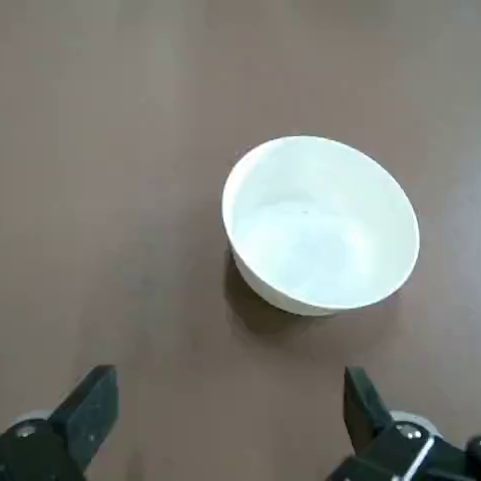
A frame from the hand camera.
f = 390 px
The bowl seen at (321, 237) — how far ahead of the fingertips along the approach axis? No need to be exact. -> approximately 108 mm
Does the bowl seen at (321, 237) lie left or right of the jaws? -> right
